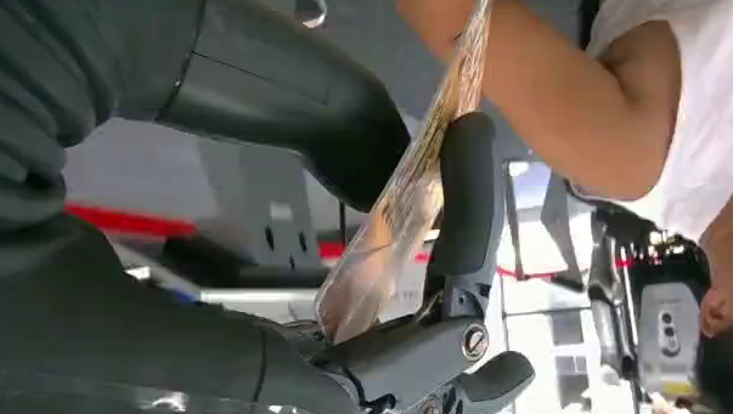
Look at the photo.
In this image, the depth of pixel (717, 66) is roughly 530 mm.
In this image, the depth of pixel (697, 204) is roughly 579 mm.
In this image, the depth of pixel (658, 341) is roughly 1466 mm.
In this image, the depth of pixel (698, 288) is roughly 1443 mm.
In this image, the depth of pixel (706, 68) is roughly 530 mm.
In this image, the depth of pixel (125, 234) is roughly 1176 mm.
